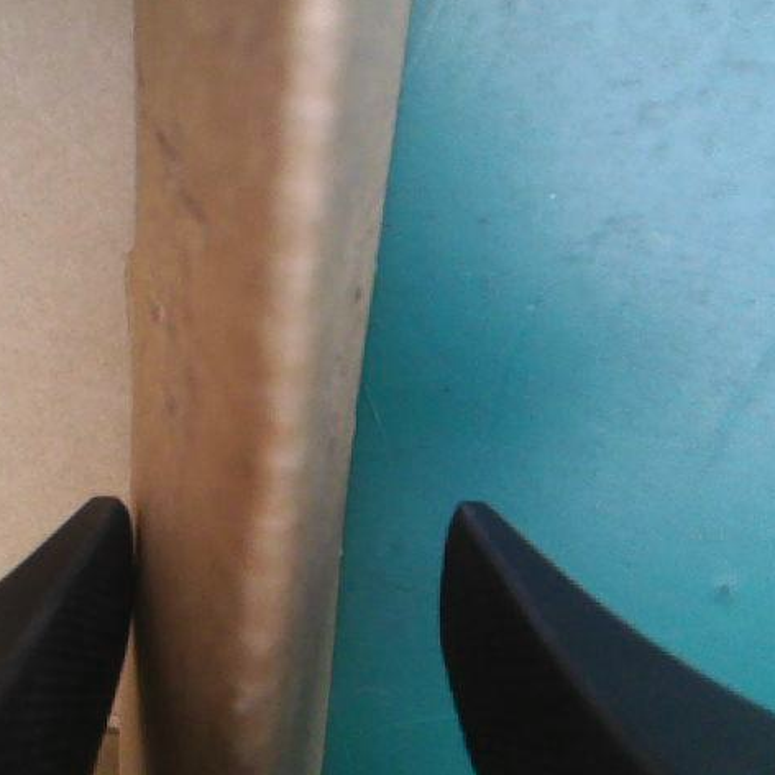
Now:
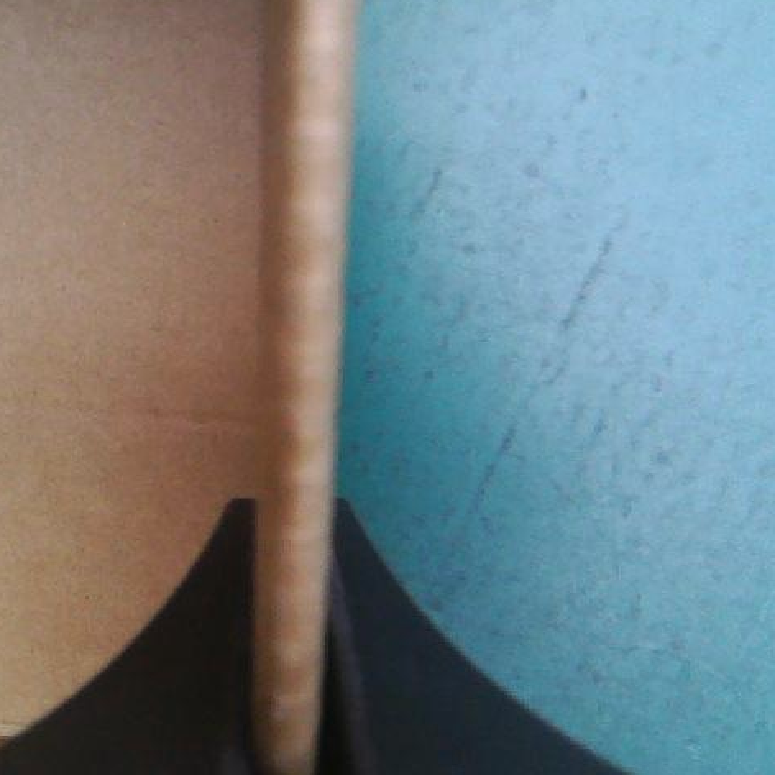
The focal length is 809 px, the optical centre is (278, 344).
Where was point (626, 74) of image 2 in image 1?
out of view
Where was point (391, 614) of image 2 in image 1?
on the gripper
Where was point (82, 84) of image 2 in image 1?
out of view
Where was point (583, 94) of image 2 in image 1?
out of view
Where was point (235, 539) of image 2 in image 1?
on the gripper
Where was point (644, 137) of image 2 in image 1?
out of view
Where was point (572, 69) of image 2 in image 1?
out of view
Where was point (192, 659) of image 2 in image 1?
on the gripper
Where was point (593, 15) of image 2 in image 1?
out of view
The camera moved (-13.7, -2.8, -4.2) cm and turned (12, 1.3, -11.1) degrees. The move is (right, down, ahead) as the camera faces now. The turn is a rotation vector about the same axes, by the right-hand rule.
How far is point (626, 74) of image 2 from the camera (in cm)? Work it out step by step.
Same point in image 1: out of view, so can't triangulate
Depth by eye ≈ 20.6 cm
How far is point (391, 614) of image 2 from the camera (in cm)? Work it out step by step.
Same point in image 1: it moves with the camera, so can't triangulate
Depth by eye ≈ 8.7 cm
